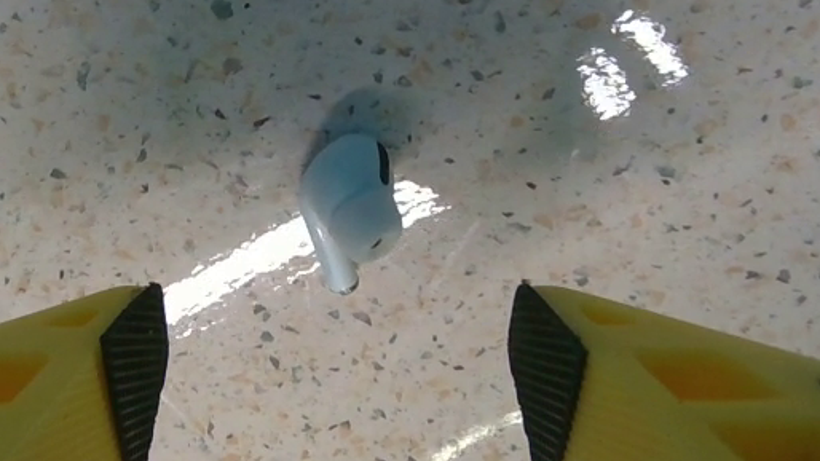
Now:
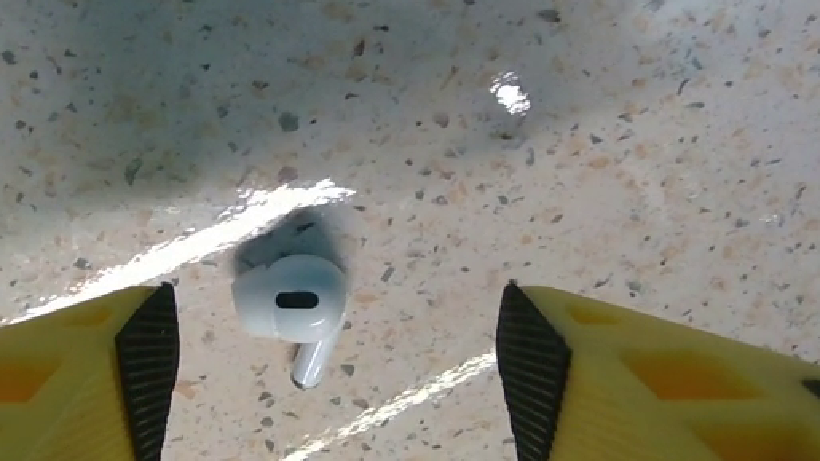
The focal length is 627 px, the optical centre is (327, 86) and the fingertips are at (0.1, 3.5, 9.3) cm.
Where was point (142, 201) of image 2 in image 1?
[100, 106]
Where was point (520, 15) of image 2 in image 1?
out of view
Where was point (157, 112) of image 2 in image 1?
[93, 12]
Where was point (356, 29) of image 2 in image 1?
out of view
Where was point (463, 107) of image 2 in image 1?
out of view
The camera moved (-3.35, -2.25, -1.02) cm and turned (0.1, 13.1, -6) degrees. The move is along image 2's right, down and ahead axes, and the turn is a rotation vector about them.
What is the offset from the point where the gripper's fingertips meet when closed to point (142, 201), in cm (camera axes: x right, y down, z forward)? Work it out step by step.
Same point in image 1: (100, 106)
Lens distortion: small
Corrected for the turn = (100, 106) rotated by (-0.1, -13.1, 6) degrees = (-81, 75)
Disparity in x = -81 - 142 = -223 px
Pixels from centre = -81 - 327 = -408 px
Depth = (focal length × move right - pixels from centre × move ahead) / disparity = (627 × (-3.35) - (-408) × (-1.02)) / (-223) = (-2100.45 - 416.16) / (-223) = -2516.61 / (-223) = 11.3 cm
Right of the camera = (x - centre x) × depth / focal length = (142 - 327) × 11.3 / 627 = -3.3 cm
Down from the camera = (y - centre y) × depth / focal length = (201 - 86) × 11.3 / 627 = 2.1 cm
Offset = (right, down, depth) - fingertips = (-3.3, 2.1, 11.3) - (0.1, 3.5, 9.3) = (-3.4, -1.4, 2.0) cm
Would closing now pinch that exact spot? no
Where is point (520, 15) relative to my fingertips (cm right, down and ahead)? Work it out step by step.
Same point in image 1: out of view, so can't triangulate
Depth by eye ≈ 11.0 cm
Right of the camera = (x - centre x) × depth / focal length = (520 - 327) × 11.0 / 627 = 3.4 cm
Down from the camera = (y - centre y) × depth / focal length = (15 - 86) × 11.0 / 627 = -1.2 cm
Offset = (right, down, depth) - fingertips = (3.4, -1.2, 11.0) - (0.1, 3.5, 9.3) = (3.3, -4.7, 1.7) cm
Would closing now pinch that exact spot? no
